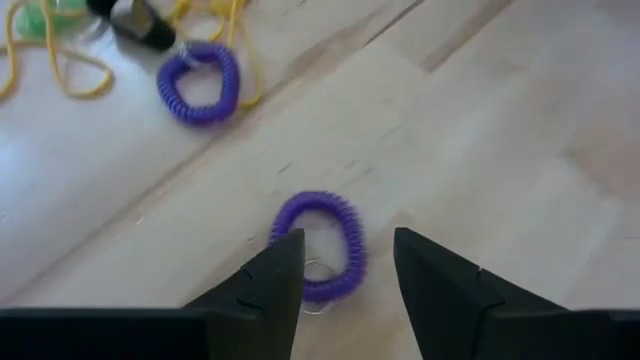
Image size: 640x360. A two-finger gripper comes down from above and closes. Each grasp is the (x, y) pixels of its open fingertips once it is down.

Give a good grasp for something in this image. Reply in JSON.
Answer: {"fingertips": [[146, 110], [257, 64]]}

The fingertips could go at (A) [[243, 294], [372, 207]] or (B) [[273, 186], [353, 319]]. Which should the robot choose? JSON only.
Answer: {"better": "B", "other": "slips"}

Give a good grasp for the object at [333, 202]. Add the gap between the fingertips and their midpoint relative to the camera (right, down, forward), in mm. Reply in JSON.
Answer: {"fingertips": [[291, 178], [363, 312]], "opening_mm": 76, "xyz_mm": [1, 29, 164]}

